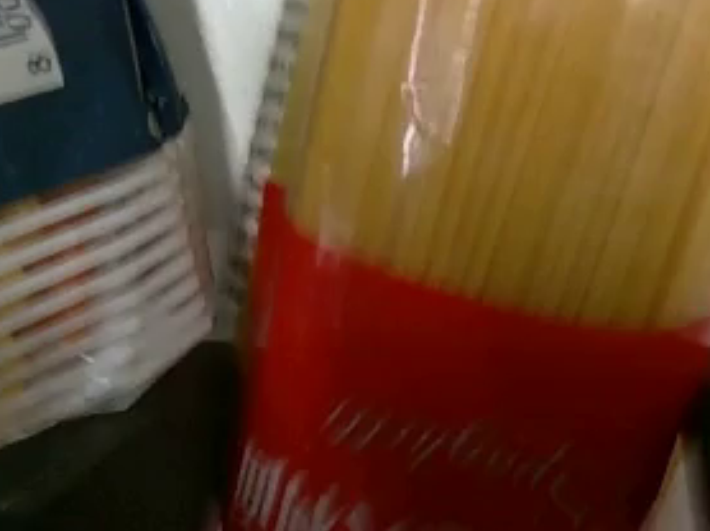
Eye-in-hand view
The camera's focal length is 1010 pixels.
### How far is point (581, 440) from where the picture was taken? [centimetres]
I'd say 12.1 cm.

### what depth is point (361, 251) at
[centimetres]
It's 11.8 cm away.

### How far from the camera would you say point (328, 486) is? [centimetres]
Around 12.3 cm.

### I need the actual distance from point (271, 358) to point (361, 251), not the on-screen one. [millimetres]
~18 mm

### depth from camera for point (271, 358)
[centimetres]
Looks like 12.5 cm.

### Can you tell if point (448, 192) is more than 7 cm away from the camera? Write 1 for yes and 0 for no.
1

